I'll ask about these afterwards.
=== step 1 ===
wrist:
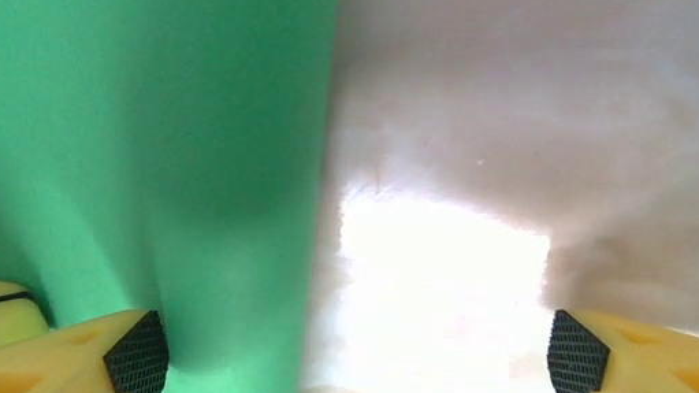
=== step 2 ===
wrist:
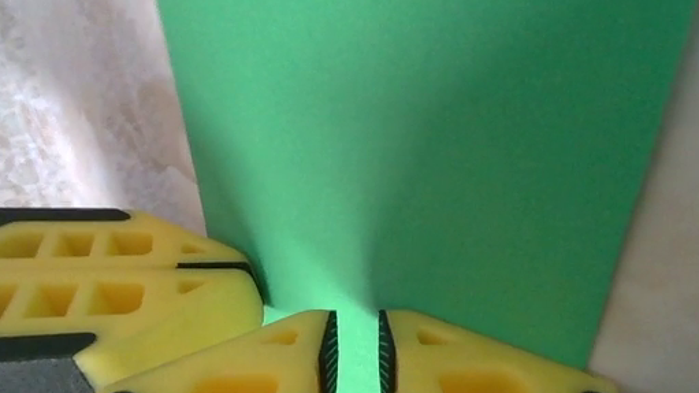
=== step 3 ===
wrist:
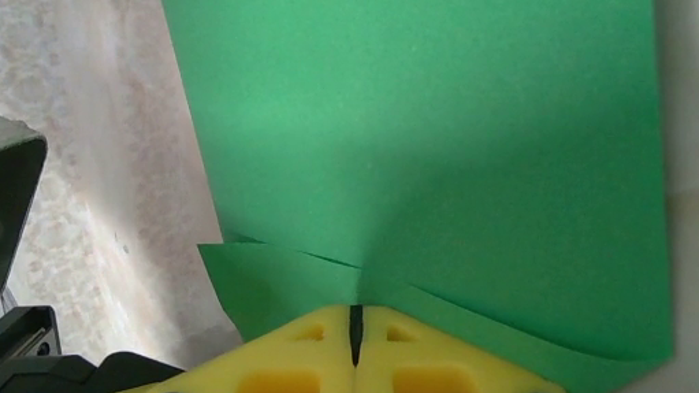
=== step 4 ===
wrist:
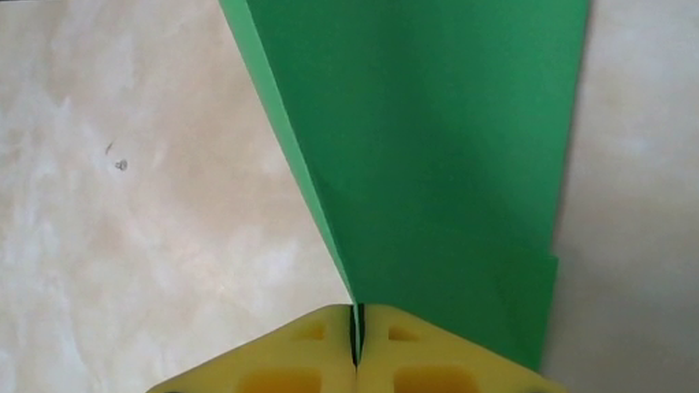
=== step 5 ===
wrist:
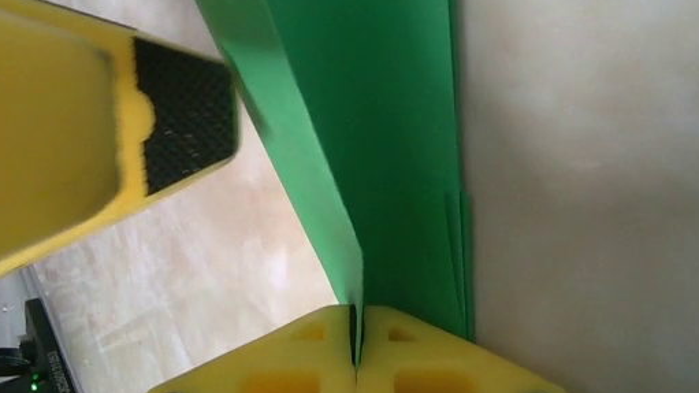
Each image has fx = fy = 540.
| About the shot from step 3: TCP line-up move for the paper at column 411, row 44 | right 7 millimetres; up 50 millimetres |
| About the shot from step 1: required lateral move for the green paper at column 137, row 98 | left |
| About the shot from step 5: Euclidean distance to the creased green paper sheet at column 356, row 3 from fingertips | 56 millimetres |
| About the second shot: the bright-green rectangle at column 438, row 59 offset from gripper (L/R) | right 10 millimetres |
